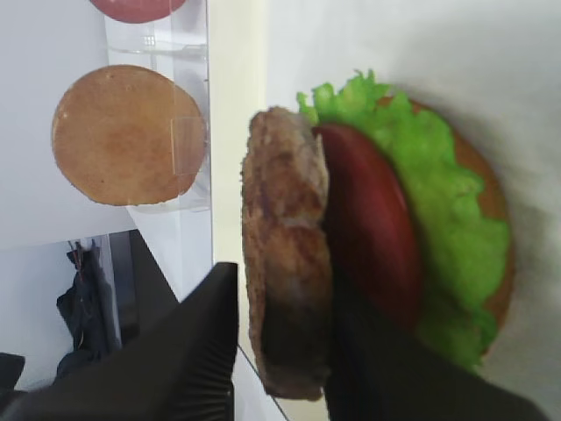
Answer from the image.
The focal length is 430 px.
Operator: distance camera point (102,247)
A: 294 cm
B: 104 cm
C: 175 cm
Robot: B: 104 cm
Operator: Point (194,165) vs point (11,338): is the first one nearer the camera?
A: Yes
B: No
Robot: A: Yes
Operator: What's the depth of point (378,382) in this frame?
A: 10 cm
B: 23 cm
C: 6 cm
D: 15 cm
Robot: C: 6 cm
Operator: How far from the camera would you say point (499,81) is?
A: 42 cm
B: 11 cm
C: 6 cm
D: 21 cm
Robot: B: 11 cm
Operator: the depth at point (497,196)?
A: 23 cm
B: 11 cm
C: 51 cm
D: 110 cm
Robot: B: 11 cm
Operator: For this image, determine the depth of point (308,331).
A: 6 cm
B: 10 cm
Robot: B: 10 cm
